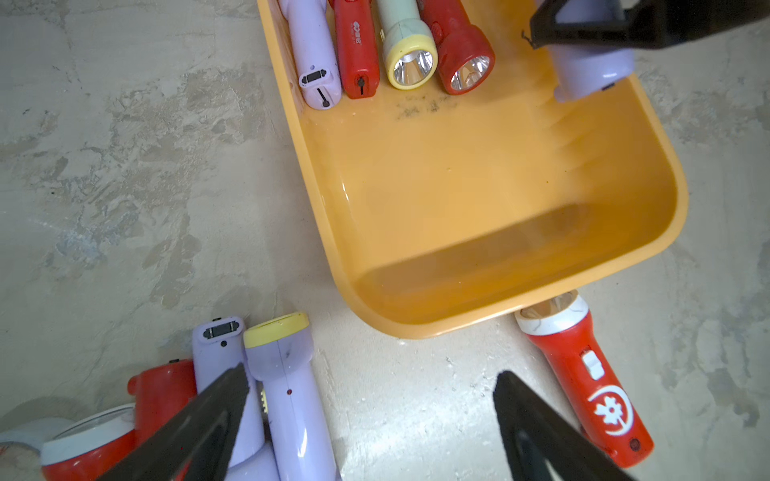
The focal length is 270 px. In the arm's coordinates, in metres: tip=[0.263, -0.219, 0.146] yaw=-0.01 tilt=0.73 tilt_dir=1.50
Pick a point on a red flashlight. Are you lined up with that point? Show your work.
Red flashlight: at (357, 57)
Where the gripper would land if lowered vertically: (366, 343)
Error right in the picture ≈ -0.010 m
Error up in the picture ≈ 0.218 m
Picture right, in the arm's axes = (cos(yaw), sin(yaw)) = (cos(-0.01), sin(-0.01)) = (1.000, -0.010)
Picture up, in the arm's axes = (-sin(yaw), cos(yaw)) = (0.010, 1.000)
Move = error right · picture right + error up · picture up = -0.010 · (1.000, -0.010) + 0.218 · (0.010, 1.000) = (-0.008, 0.218) m
Target = tip + move = (0.263, -0.219) + (-0.008, 0.218) = (0.255, -0.001) m
Length of the move = √((-0.008)² + 0.218²) = 0.218 m
Lined up (within 0.02 m)? 0.218 ≥ 0.02, so no
